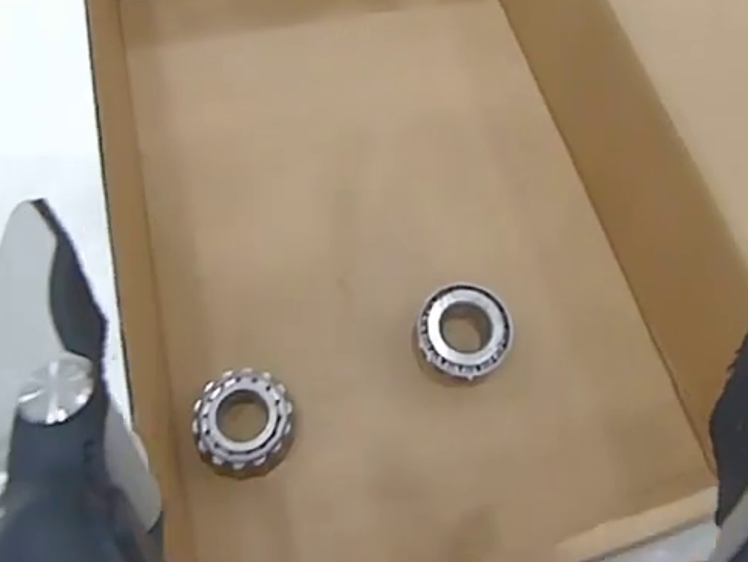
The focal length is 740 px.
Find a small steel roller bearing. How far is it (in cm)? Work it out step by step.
Pixel: (227, 454)
Opposite edges: (242, 369), (242, 476)
Apparent size = 476 − 369 = 107 px
Actual size ≈ 3.7 cm
Depth = focal length × actual size / apparent size = 740 × 3.7 / 107 = 25.6 cm
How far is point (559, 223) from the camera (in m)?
0.336
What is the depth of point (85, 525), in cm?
7.4
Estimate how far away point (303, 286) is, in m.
0.310
